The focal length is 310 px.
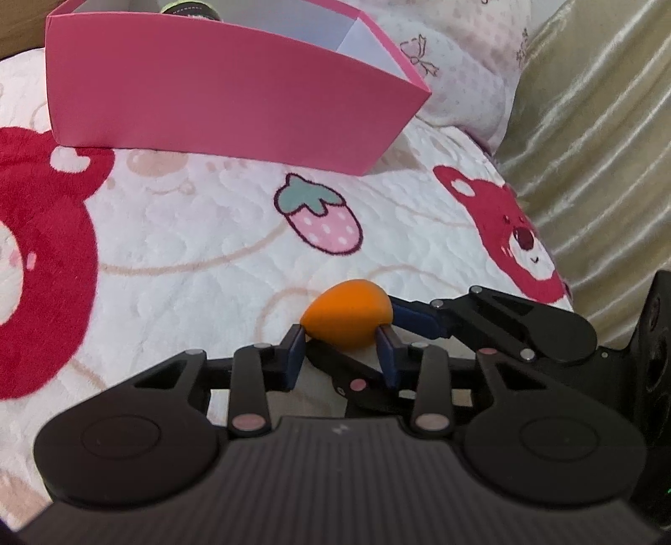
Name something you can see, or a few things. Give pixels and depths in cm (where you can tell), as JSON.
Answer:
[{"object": "orange egg-shaped sponge", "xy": [348, 319], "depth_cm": 15.5}, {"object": "pink box", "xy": [227, 88], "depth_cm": 17.4}, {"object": "beige ribbed cushion", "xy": [596, 126]}, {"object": "white blanket", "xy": [189, 260], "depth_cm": 17.2}]

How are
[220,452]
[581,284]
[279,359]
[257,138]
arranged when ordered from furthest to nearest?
[581,284], [257,138], [279,359], [220,452]

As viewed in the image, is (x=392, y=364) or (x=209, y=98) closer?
(x=392, y=364)

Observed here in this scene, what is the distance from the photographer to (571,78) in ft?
1.762

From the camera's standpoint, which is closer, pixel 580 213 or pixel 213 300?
pixel 213 300

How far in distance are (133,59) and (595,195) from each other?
0.809m

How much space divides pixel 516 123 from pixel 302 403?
0.868m

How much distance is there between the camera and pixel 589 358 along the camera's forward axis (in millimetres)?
110

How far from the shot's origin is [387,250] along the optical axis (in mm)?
252

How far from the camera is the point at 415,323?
6.96 inches

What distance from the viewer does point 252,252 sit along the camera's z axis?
0.196 metres

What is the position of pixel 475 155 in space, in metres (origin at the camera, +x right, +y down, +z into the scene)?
(0.226, -0.171, 0.462)

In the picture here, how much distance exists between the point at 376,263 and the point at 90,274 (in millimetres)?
198

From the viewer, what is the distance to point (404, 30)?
0.346 metres

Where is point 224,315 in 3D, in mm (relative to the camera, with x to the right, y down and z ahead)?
(-63, 32, 165)

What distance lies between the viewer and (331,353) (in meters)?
0.152

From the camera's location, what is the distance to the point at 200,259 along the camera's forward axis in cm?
17.6

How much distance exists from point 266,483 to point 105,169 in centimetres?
22.4
